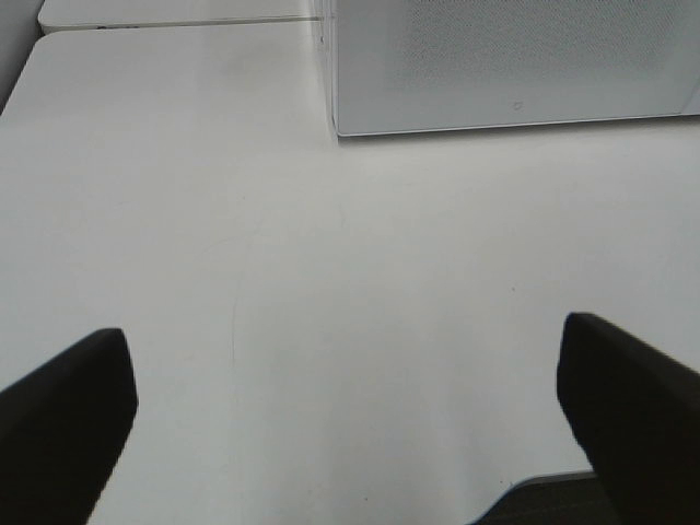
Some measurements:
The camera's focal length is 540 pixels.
- Is moving up or moving down in the wrist cam view what aims the gripper at the white microwave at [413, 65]?
1. up 2. down
- 1.
- remaining gripper advance to the white microwave?
1. 0.410 m 2. 0.238 m
- 1.
- Do we move right or left to line up with the white microwave?
1. left 2. right
- 2.
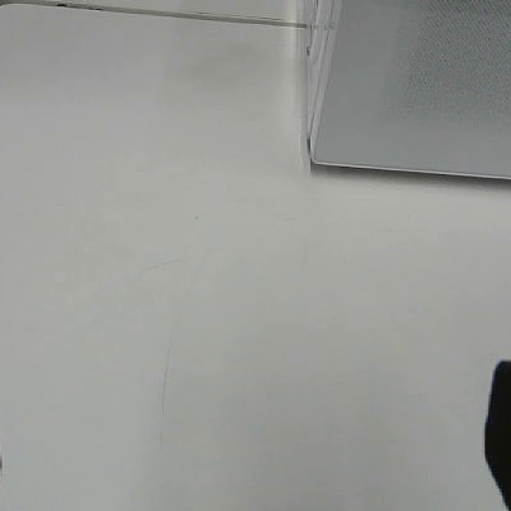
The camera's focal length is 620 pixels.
- Is moving up or moving down in the wrist cam view what aims the gripper at the white microwave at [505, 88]?
1. up 2. down
- 1.
- remaining gripper advance to the white microwave?
1. 0.180 m 2. 0.082 m 3. 0.392 m 4. 0.856 m
- 3.
- Do we move right or left to line up with the white microwave?
1. right 2. left
- 1.
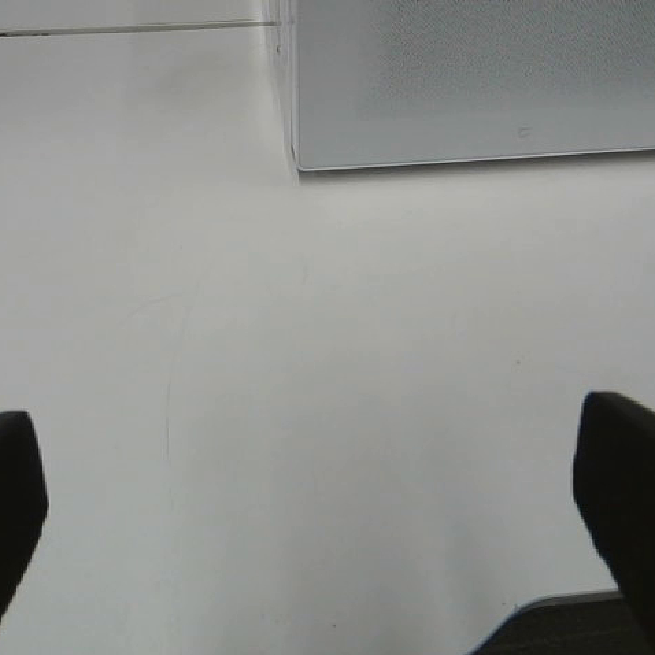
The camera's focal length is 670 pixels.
- Is moving up or moving down in the wrist cam view what aims the gripper at the white microwave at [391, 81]?
1. up 2. down
- 1.
- remaining gripper advance to the white microwave?
1. 0.391 m 2. 0.652 m
- 1.
- Do we move right or left to line up with the white microwave?
1. left 2. right
- 2.
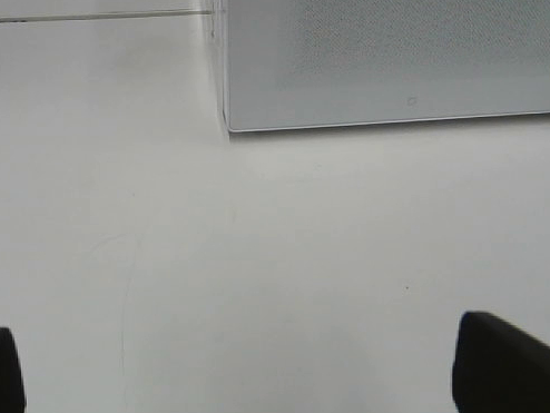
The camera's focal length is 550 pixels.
- Is moving up or moving down in the wrist cam view what aims the gripper at the white microwave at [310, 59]?
1. up 2. down
- 1.
- remaining gripper advance to the white microwave?
1. 0.392 m 2. 0.648 m
- 1.
- Do we move right or left to line up with the white microwave?
1. right 2. left
- 1.
